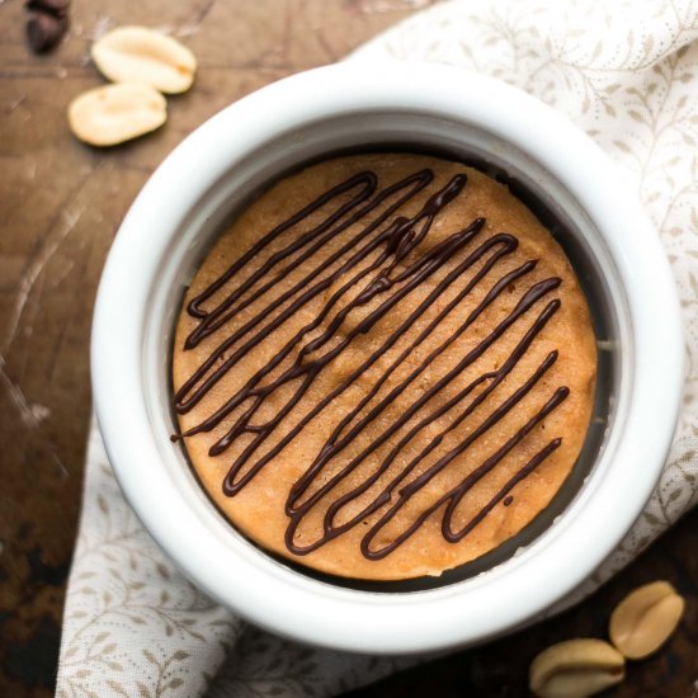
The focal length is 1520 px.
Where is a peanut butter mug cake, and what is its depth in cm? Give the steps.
Position in the image: (382, 367)
Edges: (279, 553), (485, 177)
Size in pixels = √((485 − 279)² + (553 − 177)²) = 429 px
Real size ≈ 6.8 cm
Depth = focal length × real size / size in pixels = 1520 × 6.8 / 429 = 24.1 cm
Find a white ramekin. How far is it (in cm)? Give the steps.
Position in the image: (315, 135)
Edges: (107, 272), (675, 419)
Size in pixels = √((675 − 107)² + (419 − 272)²) = 587 px
Real size ≈ 8.8 cm
Depth = focal length × real size / size in pixels = 1520 × 8.8 / 587 = 22.8 cm
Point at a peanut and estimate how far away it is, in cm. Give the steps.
Position in the image: (145, 59)
Edges: (93, 46), (194, 71)
Size in pixels = √((194 − 93)² + (71 − 46)²) = 104 px
Real size ≈ 2.0 cm
Depth = focal length × real size / size in pixels = 1520 × 2.0 / 104 = 29.2 cm
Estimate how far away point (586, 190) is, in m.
0.227
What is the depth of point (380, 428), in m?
0.238
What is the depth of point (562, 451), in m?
0.239
